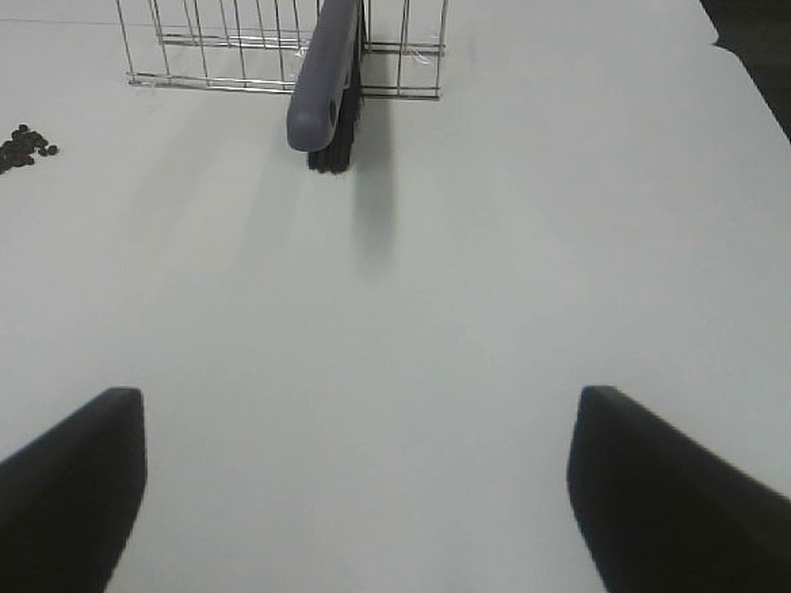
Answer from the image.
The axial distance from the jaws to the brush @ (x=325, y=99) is 0.309 metres.
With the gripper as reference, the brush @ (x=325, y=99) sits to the left.
